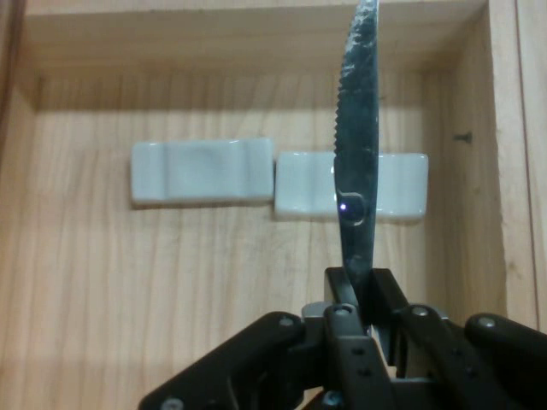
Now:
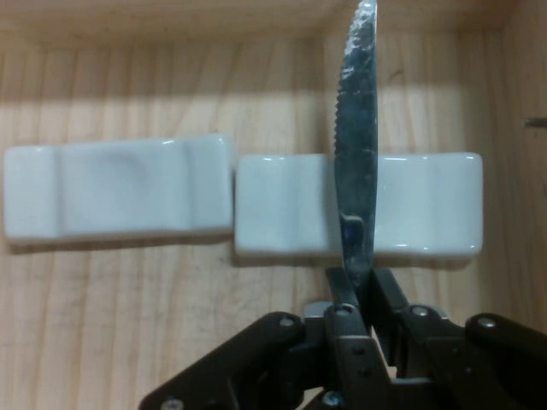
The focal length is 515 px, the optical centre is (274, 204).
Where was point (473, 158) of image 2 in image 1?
[423, 157]
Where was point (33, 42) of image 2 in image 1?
[143, 72]
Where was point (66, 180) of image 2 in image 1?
[170, 164]
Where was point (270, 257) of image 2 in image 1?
[296, 216]
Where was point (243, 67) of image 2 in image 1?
[280, 92]
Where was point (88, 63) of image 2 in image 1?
[178, 87]
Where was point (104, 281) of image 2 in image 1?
[191, 228]
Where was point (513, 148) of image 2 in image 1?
[452, 150]
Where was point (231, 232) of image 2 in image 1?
[272, 199]
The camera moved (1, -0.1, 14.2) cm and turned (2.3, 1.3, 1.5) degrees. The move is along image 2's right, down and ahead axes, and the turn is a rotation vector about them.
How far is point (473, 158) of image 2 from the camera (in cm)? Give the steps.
Match in image 1: (423, 157)
Lens distortion: small
With the camera's turn undone = (423, 157) rotated by (-2.3, -1.3, -1.5) degrees = (409, 174)
Shift in x = 409 - 473 = -64 px
Pixels from centre = 409 - 274 = 135 px
Depth = (focal length * move right - pixels from centre * move ahead) / shift = (515 * 1 - 135 * 14.2) / (-64) = (515 - 1917) / (-64) = -1402 / (-64) = 21.9 cm
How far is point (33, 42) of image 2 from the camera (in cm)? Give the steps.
Match in image 1: (143, 72)
Lens distortion: small
With the camera's turn undone = (143, 72) rotated by (-2.3, -1.3, -1.5) degrees = (129, 97)
Shift in x = 129 - 33 = 96 px
Pixels from centre = 129 - 274 = -145 px
Depth = (focal length * move right - pixels from centre * move ahead) / shift = (515 * 1 - (-145) * 14.2) / 96 = (515 - (-2059)) / 96 = 2574 / 96 = 26.8 cm
